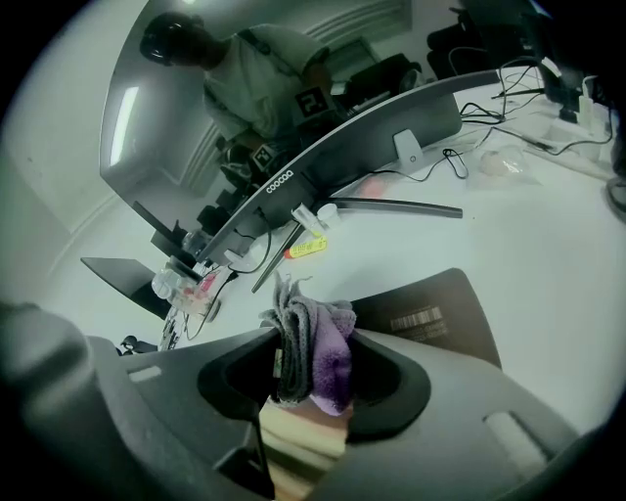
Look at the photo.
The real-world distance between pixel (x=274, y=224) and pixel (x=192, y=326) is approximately 505 mm.
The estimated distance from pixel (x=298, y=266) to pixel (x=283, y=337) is 143 mm.
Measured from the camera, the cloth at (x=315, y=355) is 77 mm away.
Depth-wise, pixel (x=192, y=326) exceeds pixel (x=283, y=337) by 333 mm.
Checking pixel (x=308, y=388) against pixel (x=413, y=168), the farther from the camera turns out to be pixel (x=413, y=168).
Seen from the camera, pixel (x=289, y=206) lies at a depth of 300 mm.
